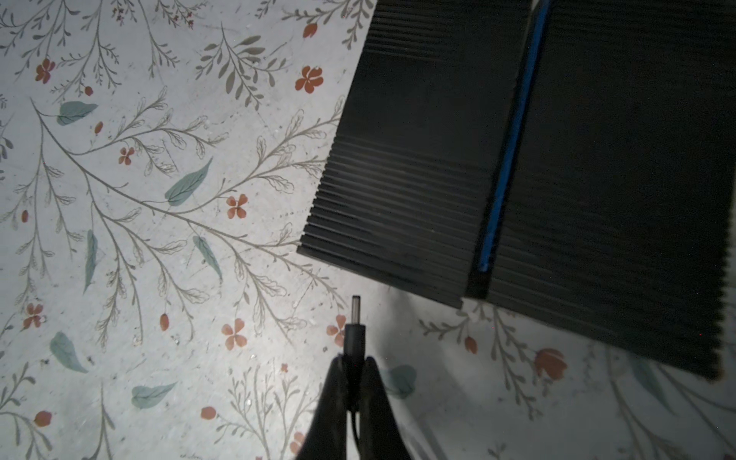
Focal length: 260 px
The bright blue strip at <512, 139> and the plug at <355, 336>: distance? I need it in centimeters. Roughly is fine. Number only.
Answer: 9
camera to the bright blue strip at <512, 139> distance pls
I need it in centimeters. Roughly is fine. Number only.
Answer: 10
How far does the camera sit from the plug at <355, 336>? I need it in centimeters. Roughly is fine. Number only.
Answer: 9
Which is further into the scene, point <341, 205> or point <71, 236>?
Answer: point <71, 236>
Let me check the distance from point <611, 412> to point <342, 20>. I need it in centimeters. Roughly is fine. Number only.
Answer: 22
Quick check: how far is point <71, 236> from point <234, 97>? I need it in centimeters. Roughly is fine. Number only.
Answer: 13
